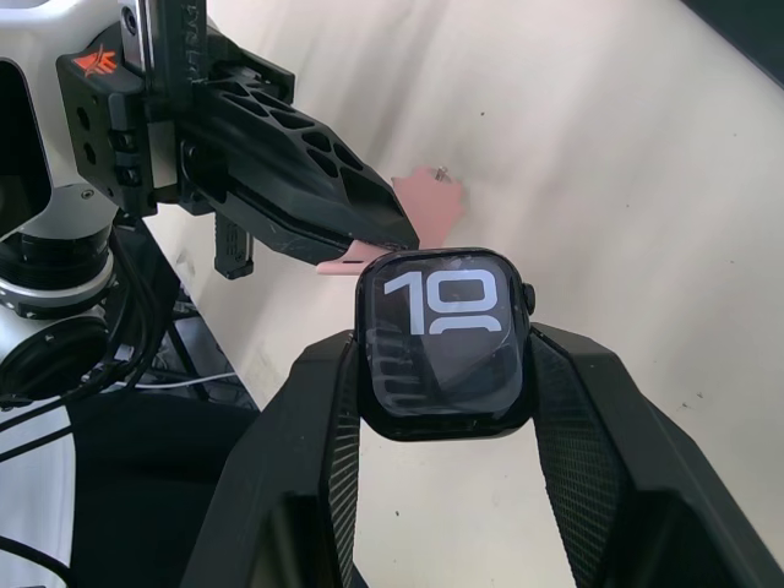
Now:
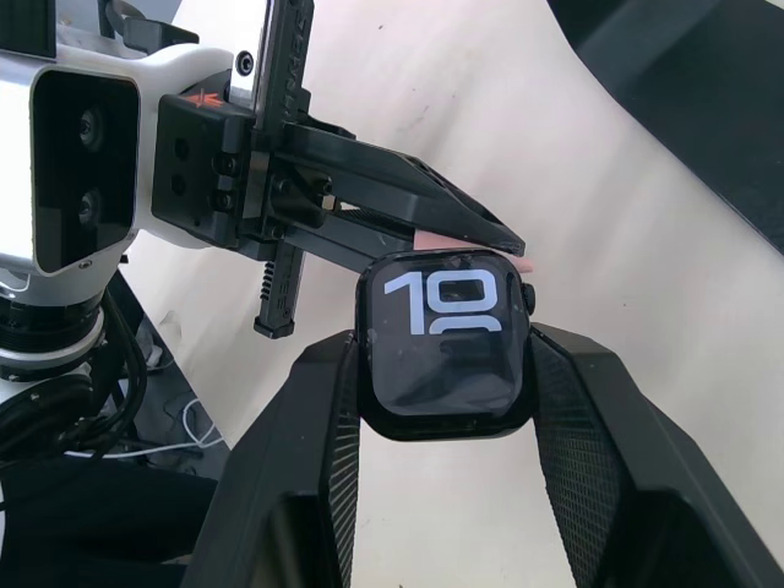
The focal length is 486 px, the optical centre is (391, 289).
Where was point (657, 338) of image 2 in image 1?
[678, 248]
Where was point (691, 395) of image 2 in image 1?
[716, 312]
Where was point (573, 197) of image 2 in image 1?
[586, 89]
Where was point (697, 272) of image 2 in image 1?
[731, 166]
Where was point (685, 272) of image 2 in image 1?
[716, 167]
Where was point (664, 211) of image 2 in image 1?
[694, 93]
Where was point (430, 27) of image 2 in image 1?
out of view
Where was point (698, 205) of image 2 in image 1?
[738, 81]
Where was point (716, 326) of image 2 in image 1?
[750, 229]
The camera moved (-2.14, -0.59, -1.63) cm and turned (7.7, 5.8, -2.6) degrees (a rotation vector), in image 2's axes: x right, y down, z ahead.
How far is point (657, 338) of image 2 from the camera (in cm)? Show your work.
Same point in image 1: (678, 248)
Lens distortion: small
With the camera's turn undone = (678, 248) rotated by (-7.7, -5.8, 2.6) degrees = (615, 325)
Parallax in x = 615 - 657 = -42 px
Pixels from centre = 615 - 391 = 224 px
Depth = (focal length × move right - pixels from centre × move ahead) / parallax = (486 × (-2.14) - 224 × (-1.63)) / (-42) = (-1040.04 - (-365.12)) / (-42) = -674.92 / (-42) = 16.1 cm
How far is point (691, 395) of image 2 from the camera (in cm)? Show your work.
Same point in image 1: (716, 312)
Lens distortion: small
With the camera's turn undone = (716, 312) rotated by (-7.7, -5.8, 2.6) degrees = (651, 388)
Parallax in x = 651 - 691 = -40 px
Pixels from centre = 651 - 391 = 260 px
Depth = (focal length × move right - pixels from centre × move ahead) / parallax = (486 × (-2.14) - 260 × (-1.63)) / (-40) = (-1040.04 - (-423.8)) / (-40) = -616.24 / (-40) = 15.4 cm
